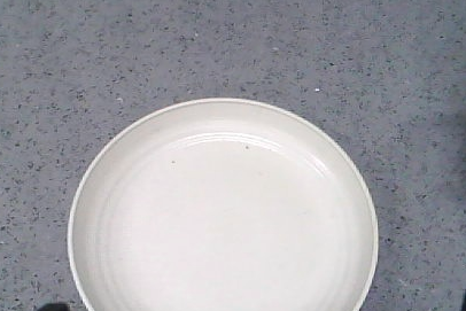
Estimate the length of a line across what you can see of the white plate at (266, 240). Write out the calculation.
True size ~ 19.0 cm
Endpoints: (68, 240), (377, 240)
Size in pixels = 377 - 68 = 309 px
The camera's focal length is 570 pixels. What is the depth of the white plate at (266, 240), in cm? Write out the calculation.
Distance = focal length * true size / size in pixels = 570 * 19.0 / 309 = 35.0 cm
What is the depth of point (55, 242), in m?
0.37
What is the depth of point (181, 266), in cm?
36.2
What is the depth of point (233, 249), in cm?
37.0
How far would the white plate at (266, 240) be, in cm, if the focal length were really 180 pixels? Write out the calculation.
Distance = focal length * true size / size in pixels = 180 * 19.0 / 309 = 11.1 cm
